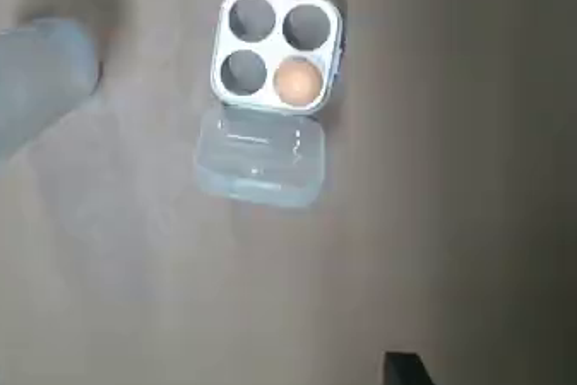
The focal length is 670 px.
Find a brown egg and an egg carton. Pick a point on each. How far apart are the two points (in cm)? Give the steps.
Brown egg: pixel (298, 81), depth: about 56.0 cm
Egg carton: pixel (267, 26), depth: about 58.0 cm
Difference across the image: about 5.6 cm
Depth difference = 58.0 - 56.0 = 2.0 cm
Total distance = sqrt(difference across the image^2 + depth difference^2) = sqrt(5.6^2 + 2.0^2) = 5.9 cm
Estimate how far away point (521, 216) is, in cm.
62.5
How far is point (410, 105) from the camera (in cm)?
60.6
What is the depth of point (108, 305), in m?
0.67
